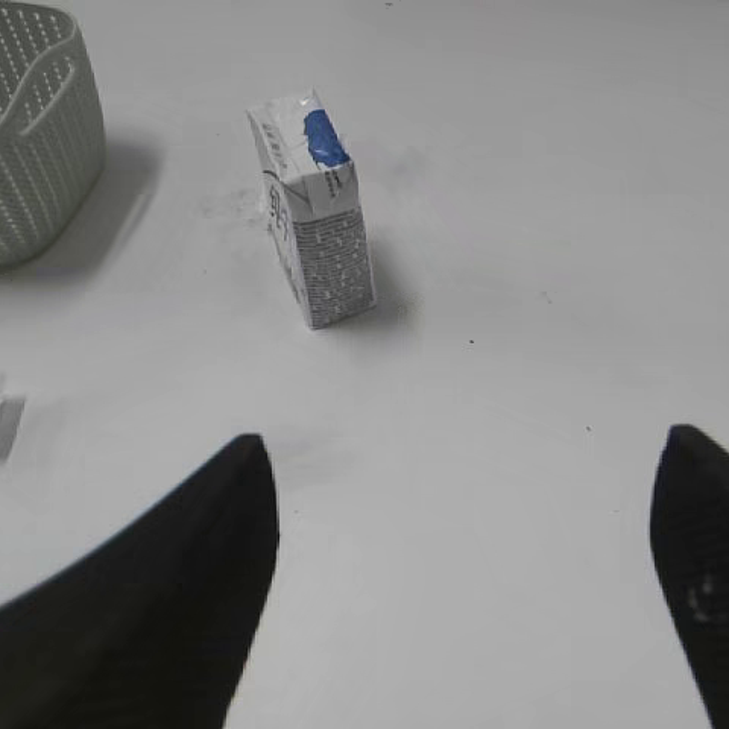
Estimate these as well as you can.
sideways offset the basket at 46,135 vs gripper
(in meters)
0.219 m left.
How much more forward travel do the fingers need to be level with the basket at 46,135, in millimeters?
Around 314 mm.
